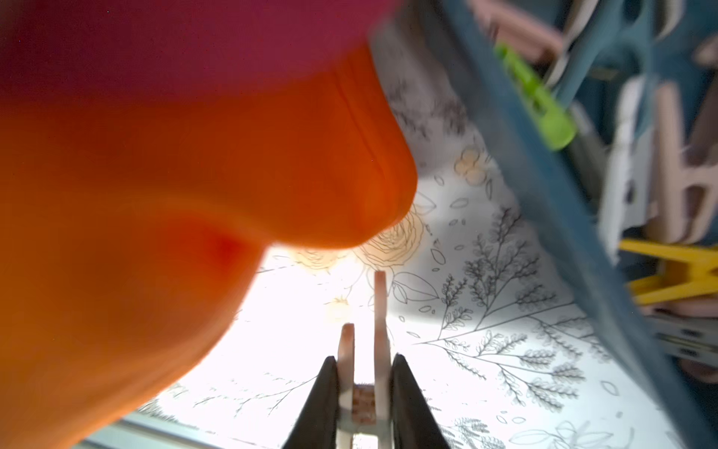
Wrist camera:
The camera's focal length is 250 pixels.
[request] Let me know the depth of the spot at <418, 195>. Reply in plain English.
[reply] 0.132 m or so.
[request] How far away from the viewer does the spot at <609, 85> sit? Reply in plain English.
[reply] About 0.100 m from the camera.
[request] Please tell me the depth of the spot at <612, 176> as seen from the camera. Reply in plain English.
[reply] I'd estimate 0.090 m.
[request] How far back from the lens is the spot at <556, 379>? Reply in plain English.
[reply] Maybe 0.133 m.
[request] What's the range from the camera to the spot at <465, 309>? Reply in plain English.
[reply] The spot at <465, 309> sits about 0.136 m away.
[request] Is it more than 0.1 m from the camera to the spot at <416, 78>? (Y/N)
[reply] Y.
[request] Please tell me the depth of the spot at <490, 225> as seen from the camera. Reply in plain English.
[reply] 0.128 m.
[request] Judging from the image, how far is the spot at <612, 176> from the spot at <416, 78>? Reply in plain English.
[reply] It comes to 0.088 m.
